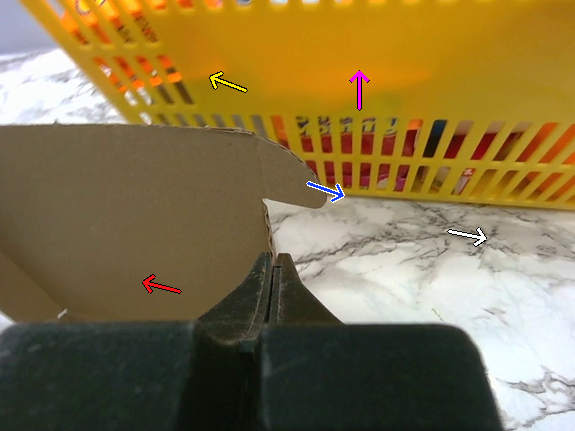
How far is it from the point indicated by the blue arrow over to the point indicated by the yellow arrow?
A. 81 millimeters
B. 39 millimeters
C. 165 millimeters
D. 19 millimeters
C
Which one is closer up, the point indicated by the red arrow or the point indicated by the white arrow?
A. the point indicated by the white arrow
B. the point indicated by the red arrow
B
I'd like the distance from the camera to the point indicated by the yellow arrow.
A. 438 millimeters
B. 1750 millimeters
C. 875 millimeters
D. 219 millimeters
D
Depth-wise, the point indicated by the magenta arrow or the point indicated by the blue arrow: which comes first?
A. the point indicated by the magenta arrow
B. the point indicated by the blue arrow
A
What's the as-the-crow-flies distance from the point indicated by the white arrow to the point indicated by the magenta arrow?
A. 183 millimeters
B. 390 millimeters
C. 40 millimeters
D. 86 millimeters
A
